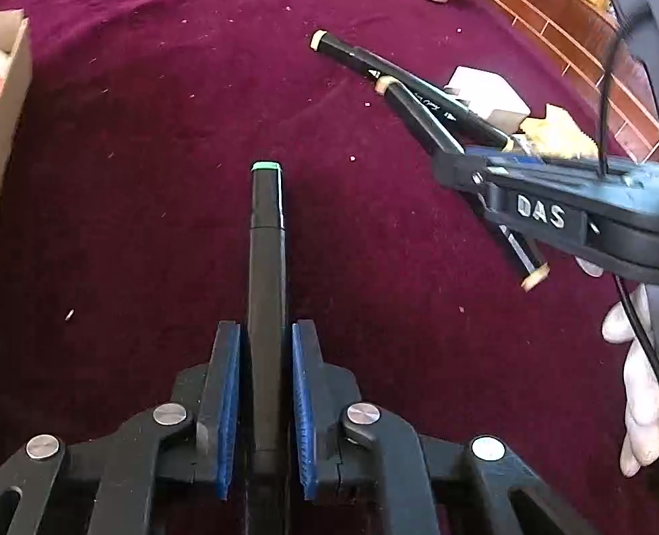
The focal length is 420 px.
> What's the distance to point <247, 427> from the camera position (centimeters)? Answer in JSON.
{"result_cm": 10.3}
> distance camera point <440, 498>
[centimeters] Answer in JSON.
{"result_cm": 7.2}
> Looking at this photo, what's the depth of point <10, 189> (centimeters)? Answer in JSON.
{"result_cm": 12.6}
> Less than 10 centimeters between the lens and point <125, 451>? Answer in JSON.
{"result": true}
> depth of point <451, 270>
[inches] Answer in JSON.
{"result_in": 7.0}
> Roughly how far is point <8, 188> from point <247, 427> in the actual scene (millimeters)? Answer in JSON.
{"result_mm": 130}
